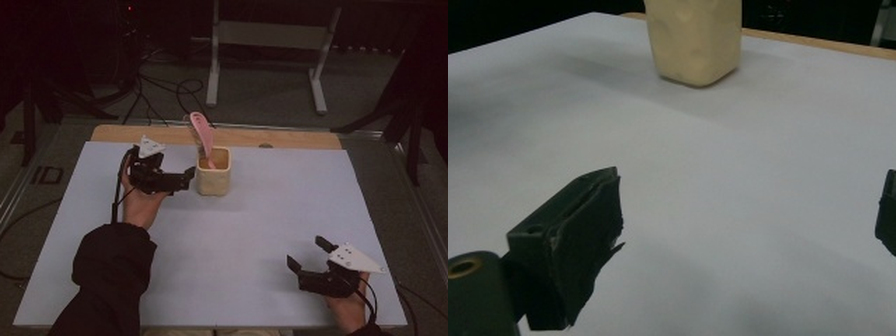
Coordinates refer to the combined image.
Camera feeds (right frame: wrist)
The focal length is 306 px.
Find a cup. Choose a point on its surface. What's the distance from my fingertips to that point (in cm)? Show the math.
Where the fingertips would meet: pixel (742, 185), depth ≈ 11.2 cm
Cup: pixel (696, 38), depth ≈ 29.6 cm
Ahead = object depth - fingertip depth = 29.6 - 11.2 = 18.4 cm
Right of the fingertips ≈ -2.9 cm
Down from the fingertips ≈ -13.2 cm
Straight-line distance = √(ahead² + right² + down²) = √(18.4² + (-2.9)² + (-13.2)²) = 22.8 cm
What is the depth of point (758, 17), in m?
1.65
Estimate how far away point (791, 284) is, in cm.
15.8
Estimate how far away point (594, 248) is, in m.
0.07
